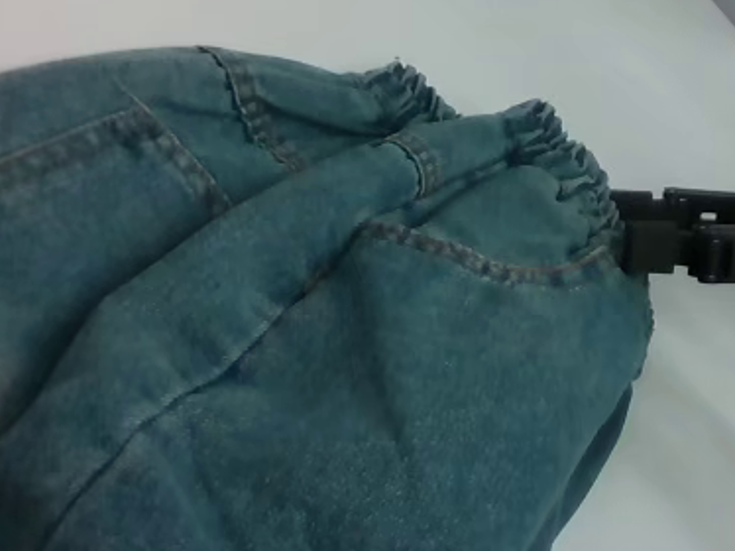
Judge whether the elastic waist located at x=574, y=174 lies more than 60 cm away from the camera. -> No
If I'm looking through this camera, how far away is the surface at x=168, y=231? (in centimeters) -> Around 35.7 cm
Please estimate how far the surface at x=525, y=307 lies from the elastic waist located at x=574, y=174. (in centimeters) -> Around 7.2 cm
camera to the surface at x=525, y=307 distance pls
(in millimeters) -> Around 353 mm
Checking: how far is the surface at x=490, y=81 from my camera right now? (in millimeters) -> Around 530 mm
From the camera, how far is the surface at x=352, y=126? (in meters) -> Around 0.424 m
